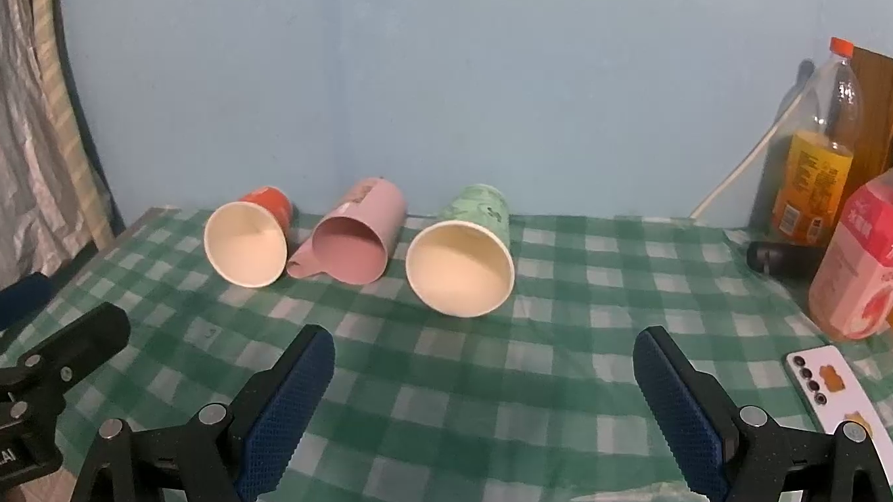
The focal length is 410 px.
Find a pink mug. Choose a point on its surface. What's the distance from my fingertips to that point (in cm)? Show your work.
Where the fingertips would meet: pixel (490, 336), depth: about 12.9 cm
Pink mug: pixel (349, 245), depth: about 38.8 cm
Ahead = object depth - fingertip depth = 38.8 - 12.9 = 25.9 cm
Right of the fingertips: about -13.7 cm
Down from the fingertips: about -1.6 cm
Straight-line distance = sqrt(ahead^2 + right^2 + down^2) = sqrt(25.9^2 + (-13.7)^2 + (-1.6)^2) = 29.3 cm
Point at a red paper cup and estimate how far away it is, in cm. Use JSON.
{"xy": [244, 239], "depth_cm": 37.2}
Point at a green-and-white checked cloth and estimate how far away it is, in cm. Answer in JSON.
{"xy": [485, 476], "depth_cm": 20.9}
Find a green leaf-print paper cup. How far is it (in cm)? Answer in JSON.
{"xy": [459, 263], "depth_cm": 35.8}
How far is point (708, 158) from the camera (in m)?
0.42
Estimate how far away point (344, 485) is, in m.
0.20
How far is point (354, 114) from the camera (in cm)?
42.4
